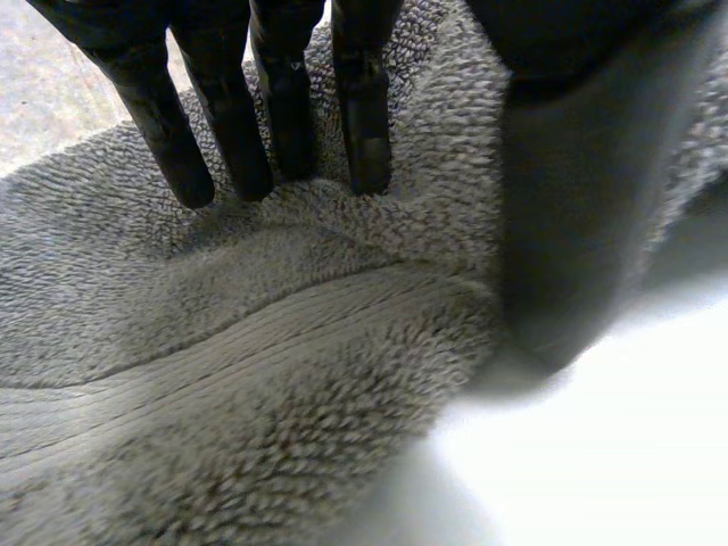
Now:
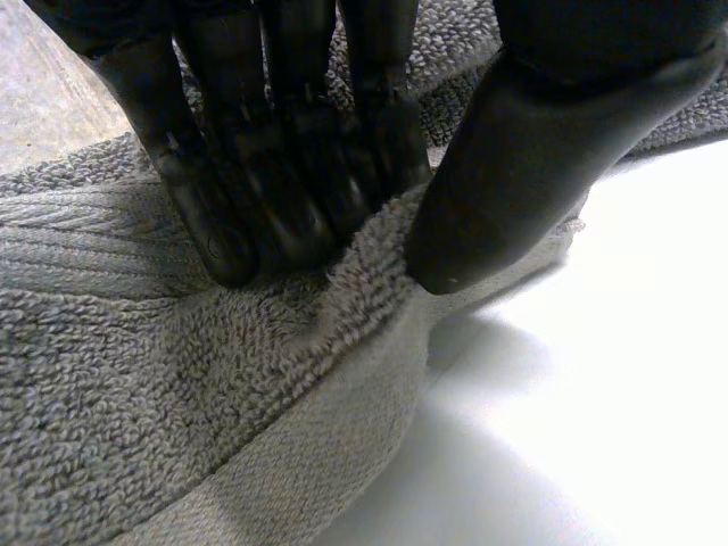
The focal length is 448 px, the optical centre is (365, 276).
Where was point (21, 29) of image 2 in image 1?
out of view
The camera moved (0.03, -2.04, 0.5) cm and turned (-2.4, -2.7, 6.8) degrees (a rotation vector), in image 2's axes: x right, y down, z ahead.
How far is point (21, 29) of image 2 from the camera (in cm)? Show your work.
Same point in image 1: out of view, so can't triangulate
Depth by eye ≈ 45.3 cm
